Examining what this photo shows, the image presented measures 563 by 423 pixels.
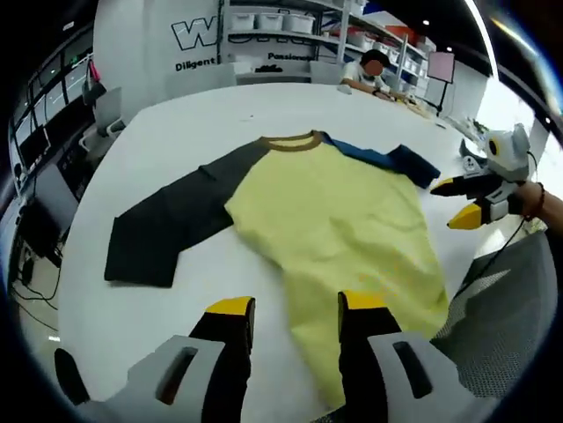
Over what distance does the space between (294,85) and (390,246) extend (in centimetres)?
103.8

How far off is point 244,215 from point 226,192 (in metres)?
0.060

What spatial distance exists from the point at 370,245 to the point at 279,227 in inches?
4.41

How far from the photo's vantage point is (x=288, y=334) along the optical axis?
0.144 meters

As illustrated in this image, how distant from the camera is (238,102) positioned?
0.582m

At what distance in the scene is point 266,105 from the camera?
22.09 inches

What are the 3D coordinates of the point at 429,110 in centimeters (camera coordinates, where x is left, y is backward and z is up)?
(-144.8, -124.5, 100.7)

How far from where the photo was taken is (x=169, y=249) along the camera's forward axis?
0.187 metres

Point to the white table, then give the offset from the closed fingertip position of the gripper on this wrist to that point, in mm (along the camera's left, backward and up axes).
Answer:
(184, 122), offset (302, -332, 315)

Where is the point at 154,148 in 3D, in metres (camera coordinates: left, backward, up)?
(0.320, -0.355, 0.153)

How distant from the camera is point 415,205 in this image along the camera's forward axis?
0.261 m

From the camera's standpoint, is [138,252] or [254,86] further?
[254,86]

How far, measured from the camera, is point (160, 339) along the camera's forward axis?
12.0 cm

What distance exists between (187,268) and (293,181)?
189 mm

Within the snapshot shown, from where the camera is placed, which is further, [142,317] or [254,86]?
[254,86]

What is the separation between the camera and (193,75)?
0.806 m

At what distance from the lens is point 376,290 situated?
17.1cm

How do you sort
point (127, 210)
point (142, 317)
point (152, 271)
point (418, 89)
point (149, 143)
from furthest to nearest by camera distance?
1. point (418, 89)
2. point (149, 143)
3. point (127, 210)
4. point (152, 271)
5. point (142, 317)
